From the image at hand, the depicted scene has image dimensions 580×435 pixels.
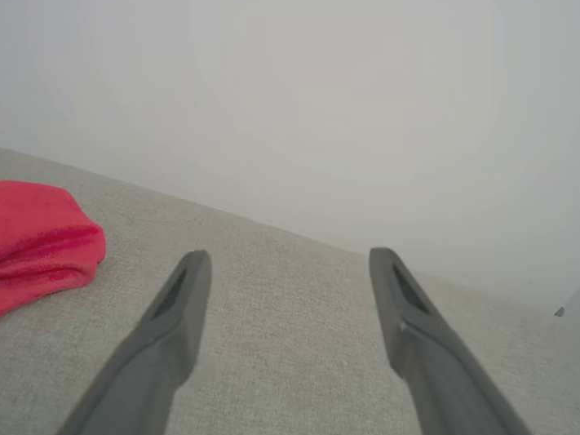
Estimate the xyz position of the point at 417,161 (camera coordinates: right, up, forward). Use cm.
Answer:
(18.4, 8.2, 58.0)

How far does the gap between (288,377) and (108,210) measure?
0.218 m

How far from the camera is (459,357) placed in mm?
70

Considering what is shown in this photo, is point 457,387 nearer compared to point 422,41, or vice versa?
point 457,387

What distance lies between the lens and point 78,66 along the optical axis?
48.4cm

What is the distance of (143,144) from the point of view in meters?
0.539

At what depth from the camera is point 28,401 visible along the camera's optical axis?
21.1 centimetres

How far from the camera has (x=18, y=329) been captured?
0.793 feet

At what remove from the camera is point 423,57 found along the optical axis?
50.4cm

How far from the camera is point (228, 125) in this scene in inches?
20.99

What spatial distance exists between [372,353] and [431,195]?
0.360m

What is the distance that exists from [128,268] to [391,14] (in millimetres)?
411

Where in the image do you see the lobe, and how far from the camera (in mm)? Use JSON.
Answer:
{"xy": [13, 238], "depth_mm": 244}

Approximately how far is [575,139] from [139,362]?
69.3 cm

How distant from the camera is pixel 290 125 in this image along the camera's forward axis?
0.539 meters

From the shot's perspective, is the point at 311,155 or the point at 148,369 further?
the point at 311,155

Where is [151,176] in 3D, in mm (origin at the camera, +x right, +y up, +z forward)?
(-194, 57, 562)

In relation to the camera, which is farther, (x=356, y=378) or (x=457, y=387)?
(x=356, y=378)
